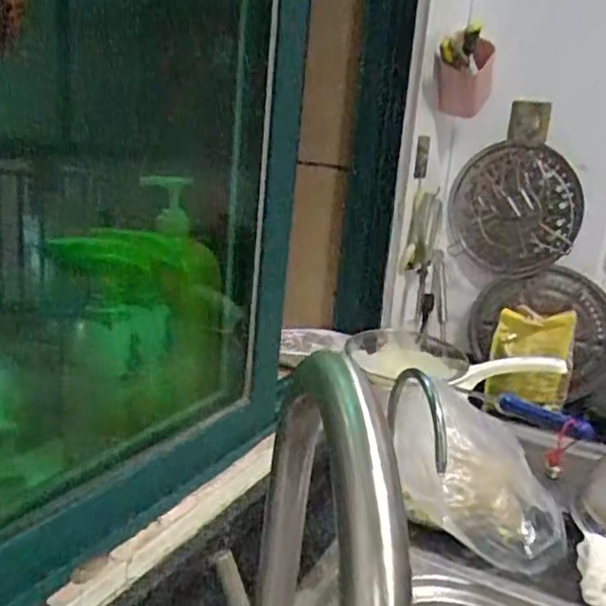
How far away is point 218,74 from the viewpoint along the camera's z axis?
43.0cm

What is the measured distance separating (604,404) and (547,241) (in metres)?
0.293

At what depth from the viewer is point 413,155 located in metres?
0.941

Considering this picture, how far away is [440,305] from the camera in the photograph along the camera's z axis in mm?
1120

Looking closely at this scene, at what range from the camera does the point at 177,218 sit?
689 millimetres

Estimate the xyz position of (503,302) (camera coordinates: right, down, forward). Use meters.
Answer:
(0.346, -0.001, 1.103)

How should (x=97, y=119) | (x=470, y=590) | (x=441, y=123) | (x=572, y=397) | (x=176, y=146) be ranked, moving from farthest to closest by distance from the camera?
(x=572, y=397) → (x=441, y=123) → (x=470, y=590) → (x=176, y=146) → (x=97, y=119)

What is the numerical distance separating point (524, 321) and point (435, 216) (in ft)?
0.731

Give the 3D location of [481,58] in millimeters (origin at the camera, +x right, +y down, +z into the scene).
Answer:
(253, -346, 901)

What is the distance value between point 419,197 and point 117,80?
0.687 metres

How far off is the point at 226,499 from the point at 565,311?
65.3 centimetres

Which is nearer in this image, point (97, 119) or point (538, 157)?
point (97, 119)

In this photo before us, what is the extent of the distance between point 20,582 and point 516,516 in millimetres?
508

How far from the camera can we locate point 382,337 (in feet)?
3.197

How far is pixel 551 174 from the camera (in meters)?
1.028

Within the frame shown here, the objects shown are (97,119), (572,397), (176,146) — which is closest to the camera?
(97,119)

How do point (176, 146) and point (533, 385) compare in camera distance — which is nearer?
point (176, 146)

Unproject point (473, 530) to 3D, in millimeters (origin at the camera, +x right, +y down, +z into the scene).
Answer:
(186, 248, 696)

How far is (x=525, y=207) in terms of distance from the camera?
104.3cm

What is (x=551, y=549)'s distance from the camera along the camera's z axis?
67.2 centimetres

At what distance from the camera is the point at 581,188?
3.372 ft

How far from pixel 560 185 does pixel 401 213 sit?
28.9 cm

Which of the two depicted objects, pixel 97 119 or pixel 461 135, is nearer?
pixel 97 119
